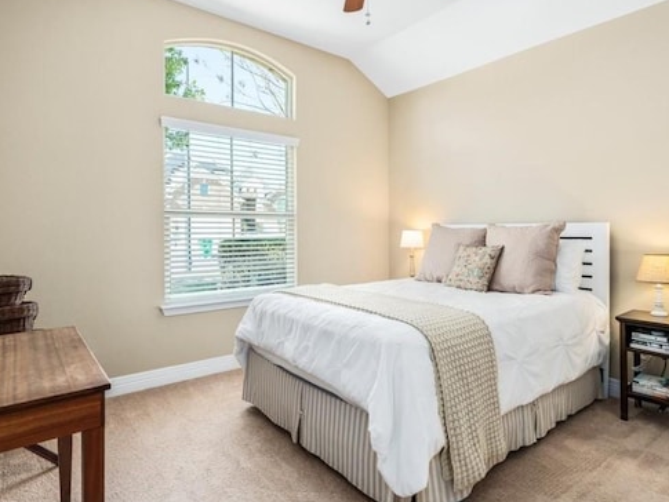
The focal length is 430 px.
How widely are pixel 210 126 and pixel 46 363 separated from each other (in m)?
2.59

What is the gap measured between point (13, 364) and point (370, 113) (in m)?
4.10

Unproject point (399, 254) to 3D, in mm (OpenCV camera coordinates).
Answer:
(762, 37, 4963)

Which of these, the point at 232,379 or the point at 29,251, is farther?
the point at 232,379

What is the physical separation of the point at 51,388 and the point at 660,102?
363 cm

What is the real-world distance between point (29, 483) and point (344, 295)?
181cm

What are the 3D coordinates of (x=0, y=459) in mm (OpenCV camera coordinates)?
(-1750, 1101, 2518)

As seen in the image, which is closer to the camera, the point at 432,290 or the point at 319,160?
the point at 432,290

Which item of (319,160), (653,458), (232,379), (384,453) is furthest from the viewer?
(319,160)

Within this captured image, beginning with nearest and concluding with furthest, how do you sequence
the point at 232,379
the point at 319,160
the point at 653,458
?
the point at 653,458, the point at 232,379, the point at 319,160

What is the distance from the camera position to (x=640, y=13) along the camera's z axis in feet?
9.22

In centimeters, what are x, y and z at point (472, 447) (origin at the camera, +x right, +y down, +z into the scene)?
(60, 85, 187)

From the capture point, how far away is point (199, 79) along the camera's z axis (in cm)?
380

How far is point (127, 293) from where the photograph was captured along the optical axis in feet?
11.4

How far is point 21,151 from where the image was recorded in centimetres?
306

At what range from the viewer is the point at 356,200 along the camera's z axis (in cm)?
476

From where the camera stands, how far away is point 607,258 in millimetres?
2997

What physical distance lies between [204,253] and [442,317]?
240cm

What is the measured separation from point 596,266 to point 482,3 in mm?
2243

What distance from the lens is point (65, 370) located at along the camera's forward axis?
1.49 m

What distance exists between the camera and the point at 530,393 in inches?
88.7

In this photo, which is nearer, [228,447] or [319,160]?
[228,447]

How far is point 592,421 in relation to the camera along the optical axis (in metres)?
2.68
